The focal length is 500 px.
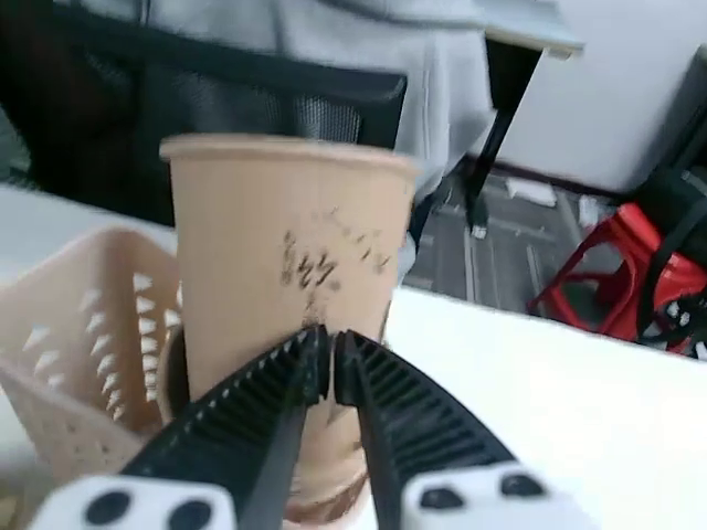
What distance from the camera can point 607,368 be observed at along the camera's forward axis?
1.369 ft

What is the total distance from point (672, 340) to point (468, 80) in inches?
37.05

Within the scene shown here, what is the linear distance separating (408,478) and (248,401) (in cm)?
3.8

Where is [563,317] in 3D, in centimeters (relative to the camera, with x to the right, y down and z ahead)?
(51.8, 13.5, 129.7)

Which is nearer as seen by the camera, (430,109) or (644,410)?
(644,410)

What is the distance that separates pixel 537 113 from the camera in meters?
1.738

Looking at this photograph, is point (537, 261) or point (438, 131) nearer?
point (438, 131)

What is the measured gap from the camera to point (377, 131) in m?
0.406

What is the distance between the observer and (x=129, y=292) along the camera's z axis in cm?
23.4

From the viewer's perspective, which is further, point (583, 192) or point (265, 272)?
point (583, 192)

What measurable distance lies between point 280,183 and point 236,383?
4.9 cm

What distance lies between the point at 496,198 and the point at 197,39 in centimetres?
156.9

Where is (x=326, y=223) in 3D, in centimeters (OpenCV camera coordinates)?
(-1.0, -1.1, 13.1)

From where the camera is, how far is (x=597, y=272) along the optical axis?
4.629 feet

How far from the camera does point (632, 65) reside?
5.200 ft

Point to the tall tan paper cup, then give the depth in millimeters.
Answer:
(289,276), 135 millimeters

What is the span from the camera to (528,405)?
37.4 centimetres

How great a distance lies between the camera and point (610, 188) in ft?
6.170
